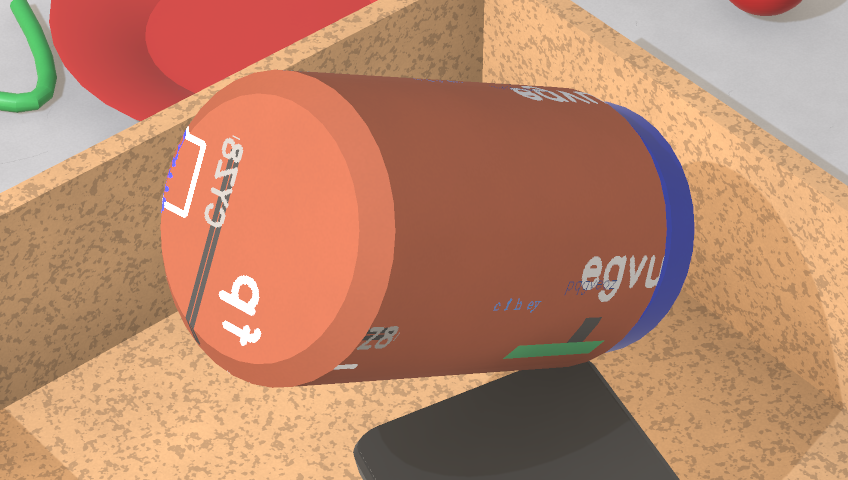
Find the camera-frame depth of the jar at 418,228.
25.2 in
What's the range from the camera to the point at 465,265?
25.8 in
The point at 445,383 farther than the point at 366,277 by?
6.9 in
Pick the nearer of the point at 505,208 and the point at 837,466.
the point at 505,208
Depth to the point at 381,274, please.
25.0 in
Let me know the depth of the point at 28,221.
30.2 in
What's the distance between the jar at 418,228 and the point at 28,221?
6.6 in
